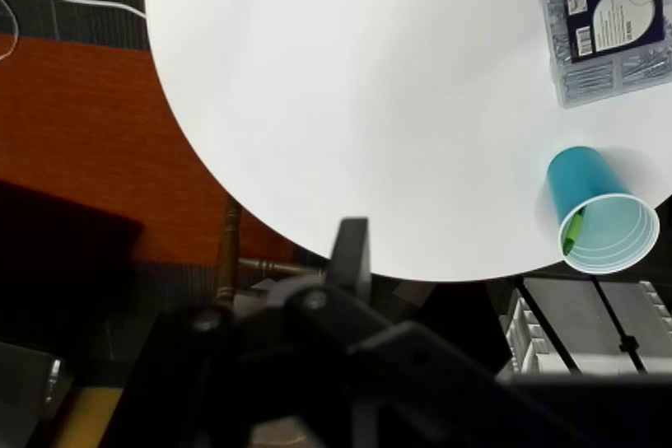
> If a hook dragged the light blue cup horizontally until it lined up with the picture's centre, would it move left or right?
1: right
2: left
2
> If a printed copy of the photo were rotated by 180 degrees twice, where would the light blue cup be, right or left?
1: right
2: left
1
